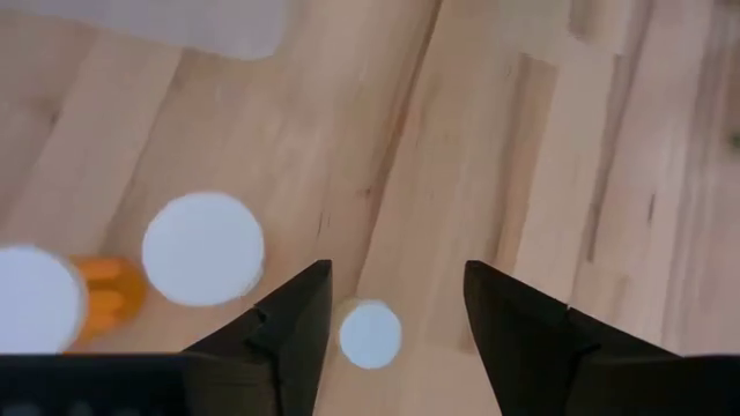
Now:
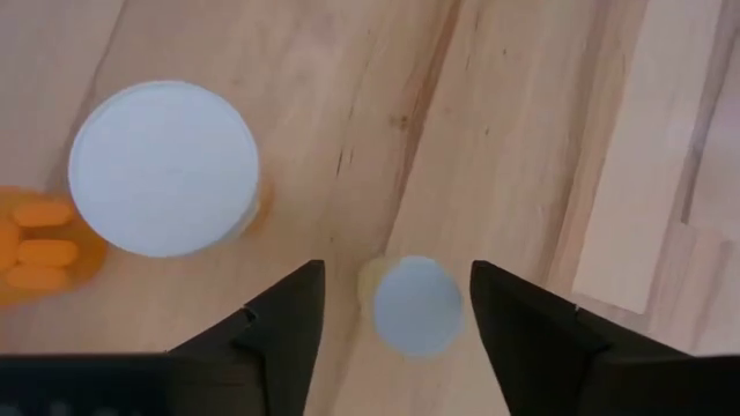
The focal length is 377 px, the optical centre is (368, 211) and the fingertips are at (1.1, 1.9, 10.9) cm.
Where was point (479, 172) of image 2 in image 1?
[426, 231]
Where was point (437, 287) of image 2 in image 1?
[384, 323]
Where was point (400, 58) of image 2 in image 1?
[364, 145]
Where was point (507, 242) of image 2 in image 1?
[451, 284]
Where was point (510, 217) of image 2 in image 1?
[452, 266]
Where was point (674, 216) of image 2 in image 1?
[582, 256]
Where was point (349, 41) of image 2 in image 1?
[325, 133]
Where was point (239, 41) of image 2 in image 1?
[243, 137]
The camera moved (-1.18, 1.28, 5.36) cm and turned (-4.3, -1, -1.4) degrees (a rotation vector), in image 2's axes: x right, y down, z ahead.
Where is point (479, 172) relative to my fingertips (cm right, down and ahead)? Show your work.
Same point in image 1: (426, 231)
Lens distortion: small
Corrected for the turn = (426, 231) rotated by (4.3, 1, 1.4) degrees = (433, 204)
Shift in x = 433 - 479 = -46 px
Pixels from centre = 433 - 368 = 65 px
Depth = (focal length * move right - pixels from centre * move ahead) / shift = (377 * (-1.18) - 65 * 5.36) / (-46) = (-444.86 - 348.4) / (-46) = -793.26 / (-46) = 17.2 cm
Right of the camera = (x - centre x) * depth / focal length = (479 - 368) * 17.2 / 377 = 5.1 cm
Down from the camera = (y - centre y) * depth / focal length = (172 - 211) * 17.2 / 377 = -1.8 cm
Offset = (right, down, depth) - fingertips = (5.1, -1.8, 17.2) - (1.1, 1.9, 10.9) = (4.0, -3.7, 6.3) cm
Would the fingertips close on that exact spot? no
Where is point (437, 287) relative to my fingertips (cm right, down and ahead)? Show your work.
Same point in image 1: (384, 323)
Lens distortion: small
Corrected for the turn = (384, 323) rotated by (4.3, 1, 1.4) degrees = (388, 293)
Shift in x = 388 - 437 = -49 px
Pixels from centre = 388 - 368 = 20 px
Depth = (focal length * move right - pixels from centre * move ahead) / shift = (377 * (-1.18) - 20 * 5.36) / (-49) = (-444.86 - 107.2) / (-49) = -552.06 / (-49) = 11.3 cm
Right of the camera = (x - centre x) * depth / focal length = (437 - 368) * 11.3 / 377 = 2.1 cm
Down from the camera = (y - centre y) * depth / focal length = (287 - 211) * 11.3 / 377 = 2.3 cm
Offset = (right, down, depth) - fingertips = (2.1, 2.3, 11.3) - (1.1, 1.9, 10.9) = (1.0, 0.4, 0.4) cm
Would the fingertips close on that exact spot? yes
